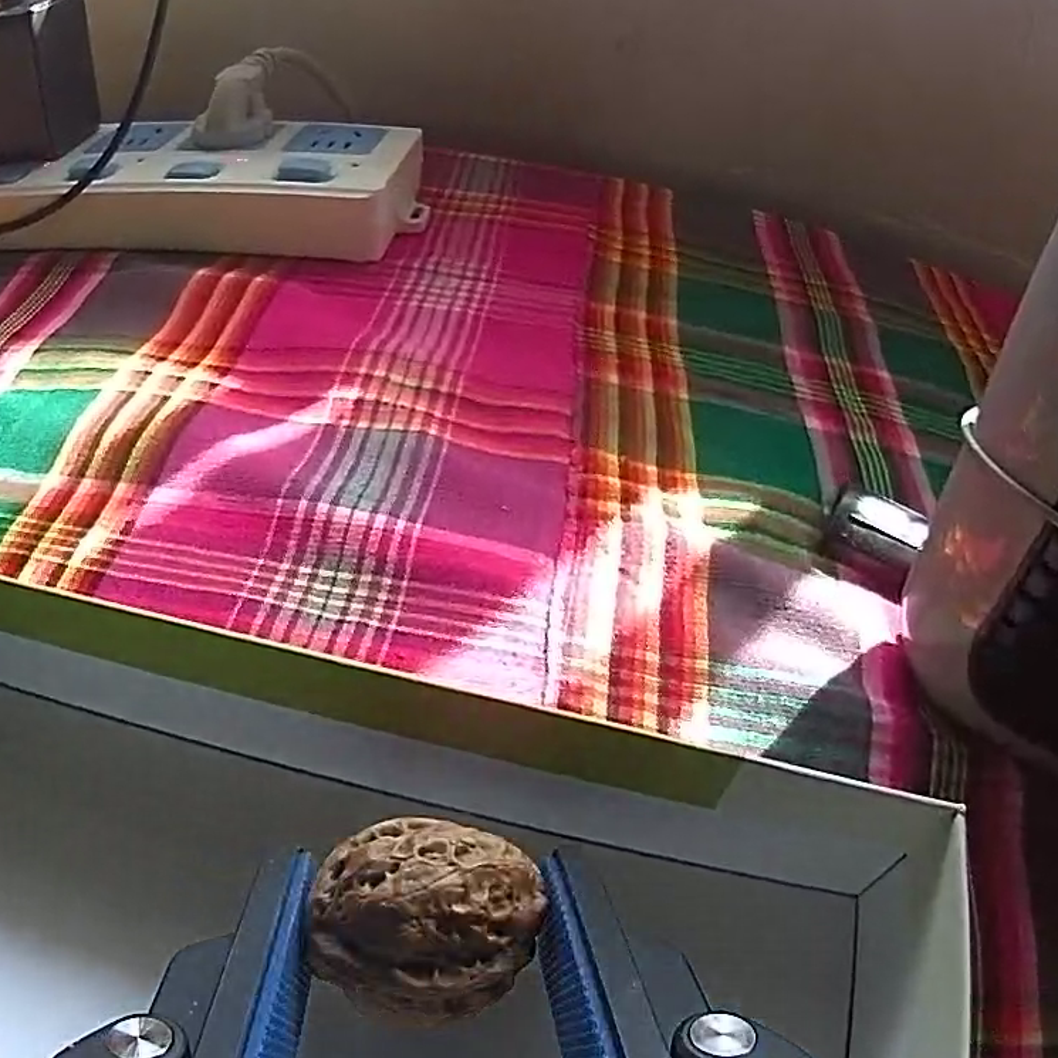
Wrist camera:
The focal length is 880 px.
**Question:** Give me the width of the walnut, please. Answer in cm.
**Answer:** 2.9 cm

